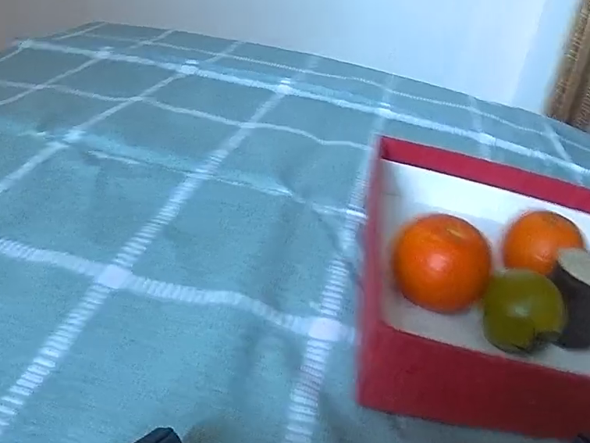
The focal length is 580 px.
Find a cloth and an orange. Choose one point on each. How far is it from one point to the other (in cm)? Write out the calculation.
Cloth: at (100, 235), depth ≈ 23.7 cm
Orange: at (442, 260), depth ≈ 23.4 cm
Offset across the image ≈ 14.9 cm
Depth offset = 23.7 - 23.4 = 0.3 cm
Total distance = √(offset across the image² + depth offset²) = √(14.9² + 0.3²) = 14.9 cm
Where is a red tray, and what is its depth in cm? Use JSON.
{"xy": [429, 366], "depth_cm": 18.0}
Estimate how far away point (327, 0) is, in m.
0.779
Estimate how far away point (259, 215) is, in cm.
28.5
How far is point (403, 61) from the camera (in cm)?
85.2
